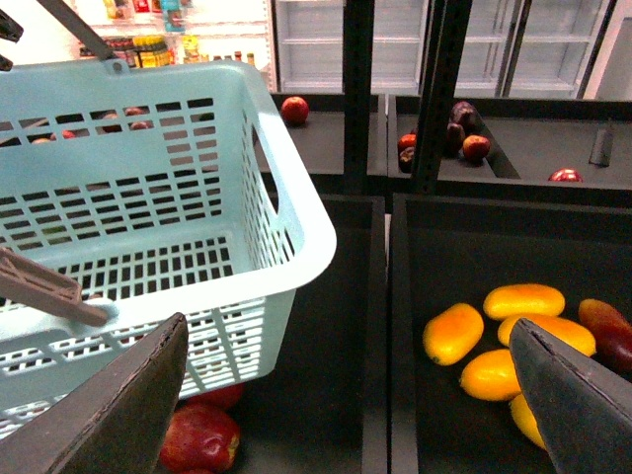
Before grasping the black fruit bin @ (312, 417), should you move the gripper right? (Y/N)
N

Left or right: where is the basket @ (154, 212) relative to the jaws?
Left, judging by the image.

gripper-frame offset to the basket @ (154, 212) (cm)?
Move the gripper 19.6cm to the left, 12.8cm down and 33.2cm forward.

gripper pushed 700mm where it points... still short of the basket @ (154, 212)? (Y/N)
N

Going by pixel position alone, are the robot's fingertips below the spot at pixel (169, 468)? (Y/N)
N.

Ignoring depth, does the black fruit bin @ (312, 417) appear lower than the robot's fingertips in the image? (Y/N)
Y.

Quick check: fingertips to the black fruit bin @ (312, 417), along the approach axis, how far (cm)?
It's 24.1cm.

